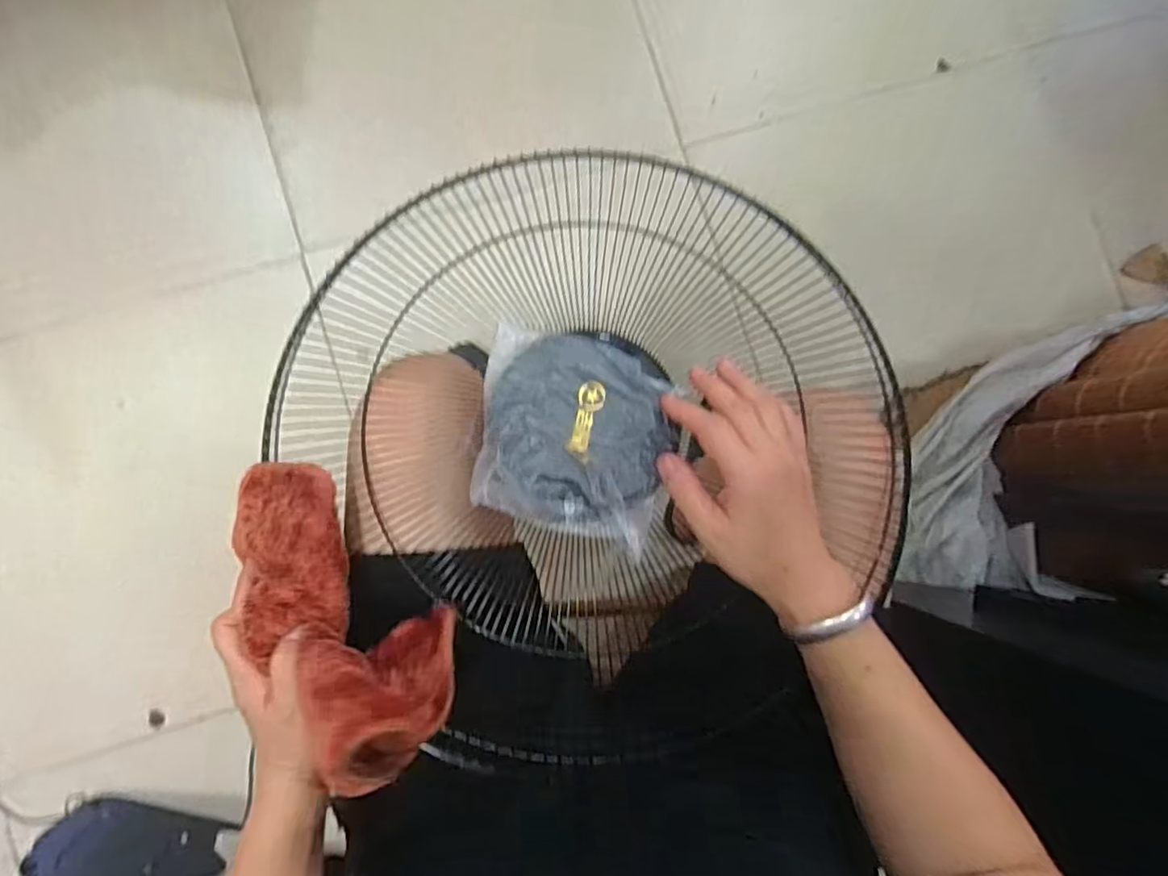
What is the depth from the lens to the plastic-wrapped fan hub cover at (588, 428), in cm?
39.8
